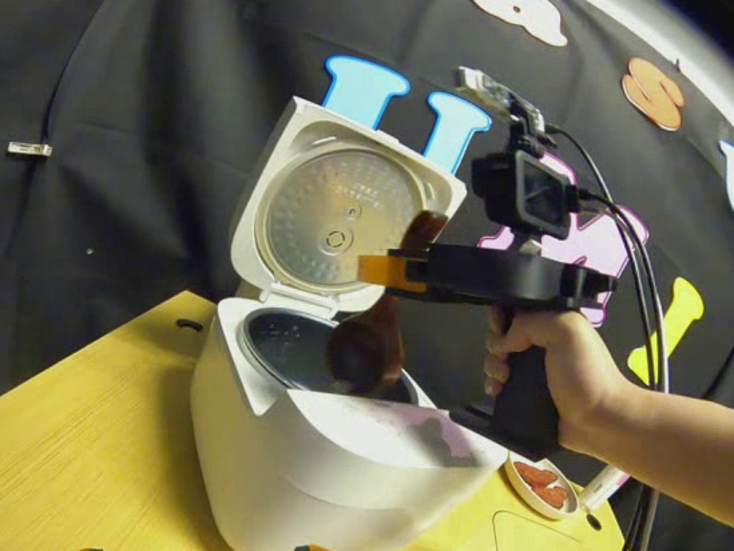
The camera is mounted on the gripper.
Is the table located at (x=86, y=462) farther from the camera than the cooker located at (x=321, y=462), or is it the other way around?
The table.
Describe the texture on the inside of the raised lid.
The round metallic plate inside the lid has a pattern of small dimples.
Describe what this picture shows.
A hand holds a black gripper device with a camera on it, gripping a brown utensil over an open white rice cooker on a yellowish wooden table, with colorful cutouts on a dark cloth behind.
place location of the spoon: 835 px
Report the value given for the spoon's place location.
835 px
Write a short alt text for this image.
A hand-held gripper holding a brown utensil over an open white rice cooker.
